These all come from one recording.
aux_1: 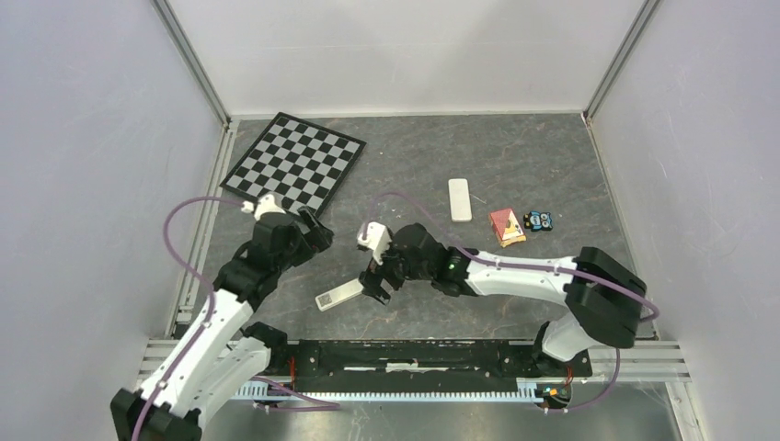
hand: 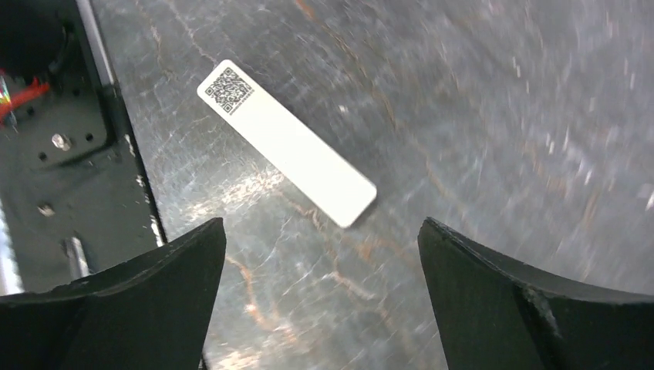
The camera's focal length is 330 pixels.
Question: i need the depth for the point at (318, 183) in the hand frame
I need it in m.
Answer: Approx. 0.224 m.

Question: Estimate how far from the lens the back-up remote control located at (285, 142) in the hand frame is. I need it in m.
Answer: Approx. 0.230 m.

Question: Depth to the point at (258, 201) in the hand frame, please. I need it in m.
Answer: Approx. 0.249 m.

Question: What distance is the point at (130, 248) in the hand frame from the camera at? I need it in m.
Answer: Approx. 0.251 m.

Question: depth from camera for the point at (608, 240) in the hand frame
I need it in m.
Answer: Approx. 0.225 m.

